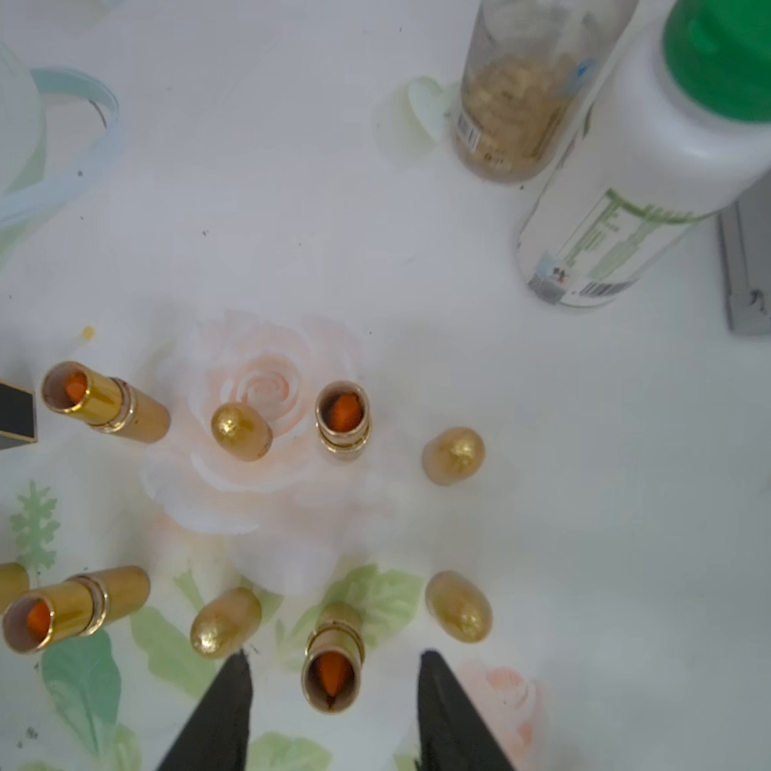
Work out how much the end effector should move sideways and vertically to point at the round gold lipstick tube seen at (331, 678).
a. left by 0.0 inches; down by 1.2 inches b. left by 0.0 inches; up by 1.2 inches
a
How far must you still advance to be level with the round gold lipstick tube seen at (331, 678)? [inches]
0.8 inches
